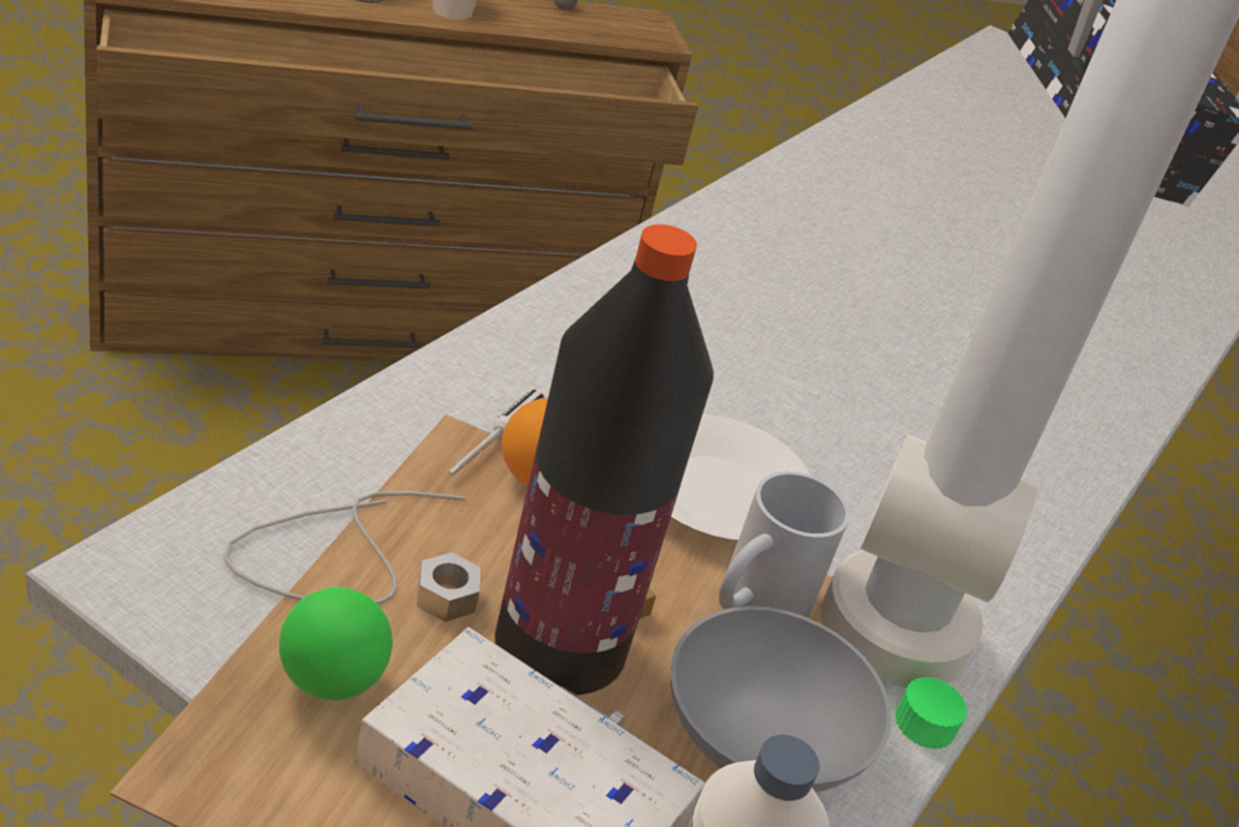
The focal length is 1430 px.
**Find the distance between the bowl at (778,690) and the camera. [centimetres] Roughly is fine.**
93 cm.

**Of the ball at (335,643) and pixel (866,178), which has the smaller depth?**
The ball at (335,643).

**Find the distance between pixel (496,630) and the ball at (335,643). [centimetres] Roughly is fine.**
13 cm.

**If I'm looking through this camera, how far away is pixel (409,576)? [centimetres] Roughly is fine.**
95 cm.

**Give the depth of the nut at (444,597) relative to the camera. [centimetres] Roughly is fine.**
92 cm.

